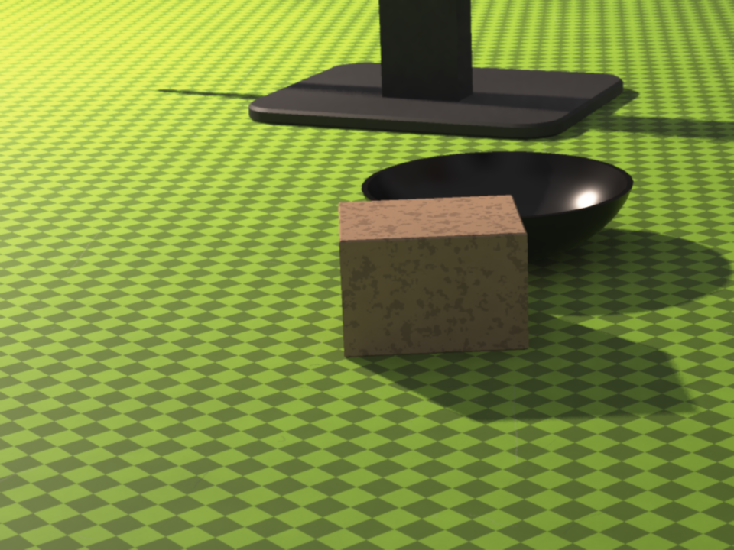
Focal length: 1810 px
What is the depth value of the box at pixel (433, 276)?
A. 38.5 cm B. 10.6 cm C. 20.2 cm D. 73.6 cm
D
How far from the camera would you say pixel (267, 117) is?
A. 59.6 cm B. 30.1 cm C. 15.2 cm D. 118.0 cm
D
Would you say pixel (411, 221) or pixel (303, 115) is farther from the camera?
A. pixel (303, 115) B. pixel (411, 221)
A
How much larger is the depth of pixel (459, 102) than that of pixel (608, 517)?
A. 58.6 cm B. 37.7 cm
A
